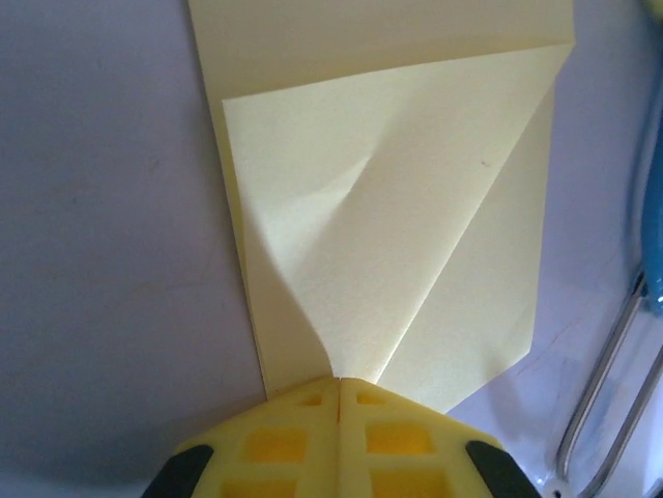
To center the gripper on the sheet at pixel <394, 208>, go left or right? Tell me briefly.
Looks like right.
Determine the axial distance between the fingertips and the sheet at pixel <394, 208>. Tell me briefly.
The sheet at pixel <394, 208> is 1.5 cm ahead.
